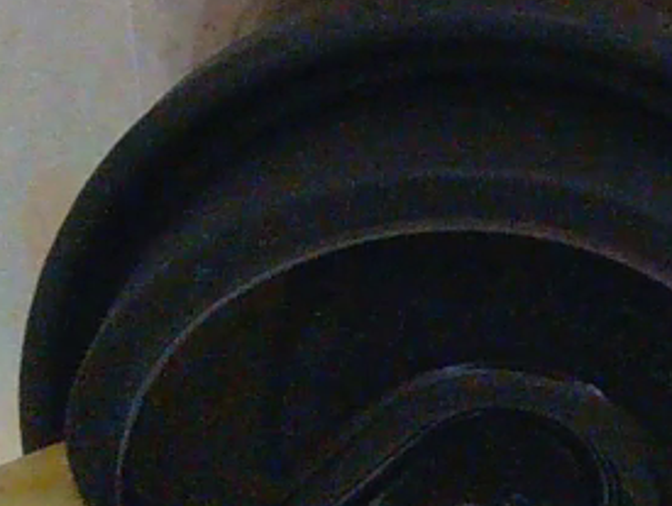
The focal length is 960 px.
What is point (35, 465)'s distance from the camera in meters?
0.091

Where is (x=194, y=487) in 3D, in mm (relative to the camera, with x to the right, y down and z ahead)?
(-12, 20, 89)

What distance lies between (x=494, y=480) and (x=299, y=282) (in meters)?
0.025

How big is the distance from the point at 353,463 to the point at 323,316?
0.042 feet

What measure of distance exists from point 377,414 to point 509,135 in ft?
0.088

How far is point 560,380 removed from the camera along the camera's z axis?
81 mm

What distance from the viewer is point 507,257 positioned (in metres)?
0.080

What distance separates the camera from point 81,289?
97 millimetres

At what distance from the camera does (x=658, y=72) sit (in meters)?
0.081

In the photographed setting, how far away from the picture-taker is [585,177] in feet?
0.238

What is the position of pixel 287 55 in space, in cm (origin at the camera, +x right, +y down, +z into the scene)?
(-0.4, -1.8, 8.5)

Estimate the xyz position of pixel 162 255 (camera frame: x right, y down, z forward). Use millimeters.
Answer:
(-14, 0, 83)

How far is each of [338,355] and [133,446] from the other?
1.9 centimetres

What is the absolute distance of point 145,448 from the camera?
0.286 feet

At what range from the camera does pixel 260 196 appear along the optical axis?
78 millimetres

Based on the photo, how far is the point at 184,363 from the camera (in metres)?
0.085

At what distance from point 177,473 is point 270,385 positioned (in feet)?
0.035

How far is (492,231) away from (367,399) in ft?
0.072
